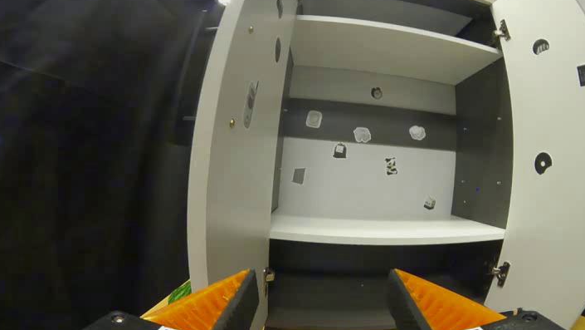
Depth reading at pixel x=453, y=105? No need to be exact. 67 centimeters
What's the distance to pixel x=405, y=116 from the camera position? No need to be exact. 68 centimeters
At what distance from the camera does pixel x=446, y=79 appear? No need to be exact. 63 centimeters
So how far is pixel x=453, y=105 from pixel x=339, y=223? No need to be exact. 53 centimeters
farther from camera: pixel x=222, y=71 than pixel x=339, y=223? no
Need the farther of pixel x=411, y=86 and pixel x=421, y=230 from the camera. pixel x=411, y=86
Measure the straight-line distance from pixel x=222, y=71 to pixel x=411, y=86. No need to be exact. 67 centimeters
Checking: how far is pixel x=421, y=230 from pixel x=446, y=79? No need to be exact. 51 centimeters
